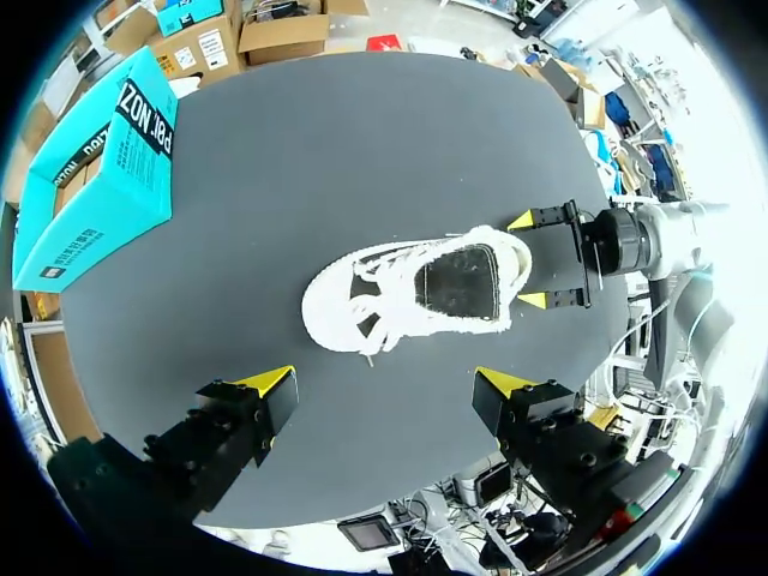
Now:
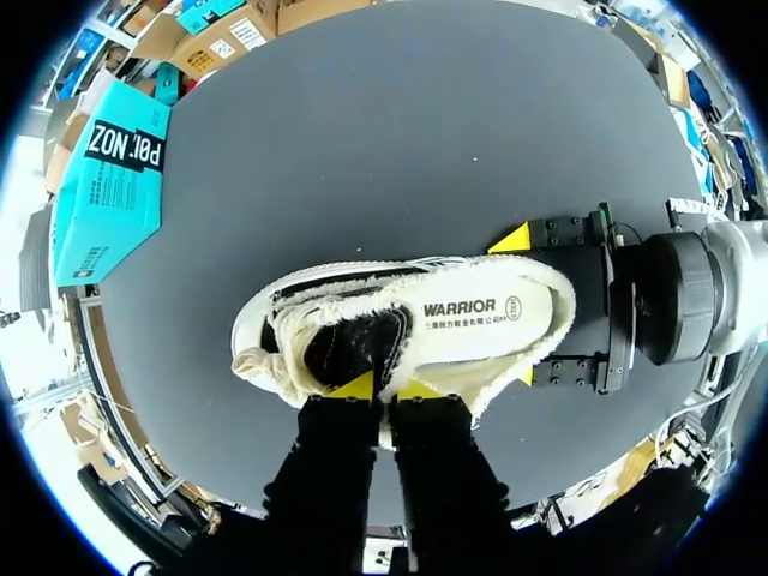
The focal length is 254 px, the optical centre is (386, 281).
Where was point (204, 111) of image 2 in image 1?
[225, 110]
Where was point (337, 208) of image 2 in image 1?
[375, 206]
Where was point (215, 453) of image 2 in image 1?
hidden
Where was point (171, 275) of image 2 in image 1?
[186, 266]
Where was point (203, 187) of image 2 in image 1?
[235, 180]
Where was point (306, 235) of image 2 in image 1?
[352, 225]
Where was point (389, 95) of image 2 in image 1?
[402, 131]
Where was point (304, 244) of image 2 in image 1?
[351, 231]
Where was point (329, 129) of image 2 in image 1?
[362, 149]
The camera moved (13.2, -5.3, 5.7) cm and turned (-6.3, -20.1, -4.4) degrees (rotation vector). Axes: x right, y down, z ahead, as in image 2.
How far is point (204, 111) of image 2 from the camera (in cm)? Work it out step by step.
Match in image 1: (225, 110)
Lens distortion: too large to triangulate
Depth: about 21.7 cm
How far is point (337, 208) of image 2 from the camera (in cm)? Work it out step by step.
Match in image 1: (375, 206)
Lens distortion: small
With the camera's turn undone = (375, 206) rotated by (6.3, 20.1, 4.4) degrees = (476, 172)
Shift in x = 476 - 337 = 139 px
Pixels from centre = 476 - 386 = 90 px
Depth = (focal length * move right - pixels from centre * move ahead) / shift = (254 * 13.2 - 90 * 5.7) / 139 = (3352.8 - 513) / 139 = 2839.8 / 139 = 20.4 cm
